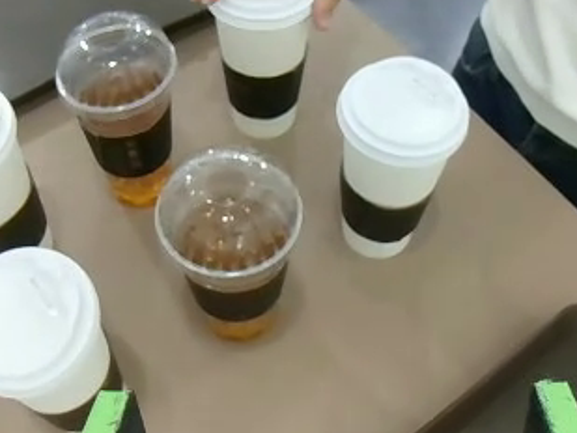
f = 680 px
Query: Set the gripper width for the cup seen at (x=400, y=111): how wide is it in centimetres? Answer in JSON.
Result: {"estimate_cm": 7.7}
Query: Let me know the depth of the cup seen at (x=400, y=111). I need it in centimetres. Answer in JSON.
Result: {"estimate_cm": 44.0}
